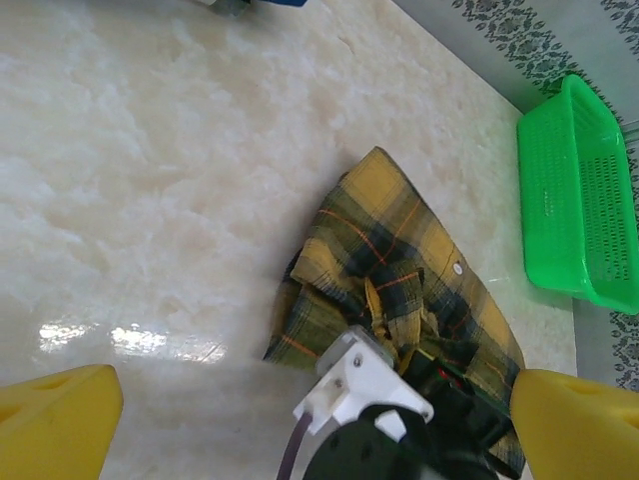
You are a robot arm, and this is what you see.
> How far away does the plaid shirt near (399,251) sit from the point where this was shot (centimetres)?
Around 37.7 centimetres
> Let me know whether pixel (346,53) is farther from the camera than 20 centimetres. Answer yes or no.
Yes
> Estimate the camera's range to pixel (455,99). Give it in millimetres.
Around 584 millimetres
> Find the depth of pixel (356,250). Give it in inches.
Around 13.8 inches
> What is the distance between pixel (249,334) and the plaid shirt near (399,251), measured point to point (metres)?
Around 0.160 metres
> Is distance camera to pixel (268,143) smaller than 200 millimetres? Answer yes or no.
No
